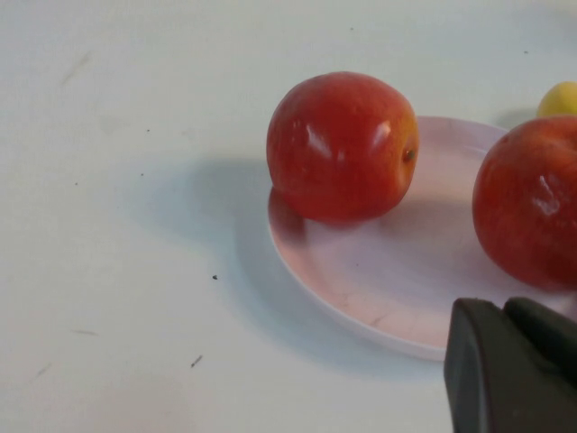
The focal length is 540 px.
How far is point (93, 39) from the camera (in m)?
0.493
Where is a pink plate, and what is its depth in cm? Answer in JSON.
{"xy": [388, 275], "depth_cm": 27.6}
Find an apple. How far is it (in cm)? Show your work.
Location: (526, 184)
Edges: (524, 123), (524, 281)
Size in pixels = 281 − 123 = 158 px
Physical size ≈ 7.4 cm
Distance from the camera = focal length × physical size / size in pixels = 540 × 7.4 / 158 = 25.3 cm
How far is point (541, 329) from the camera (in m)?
0.096
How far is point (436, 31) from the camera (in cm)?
49.9
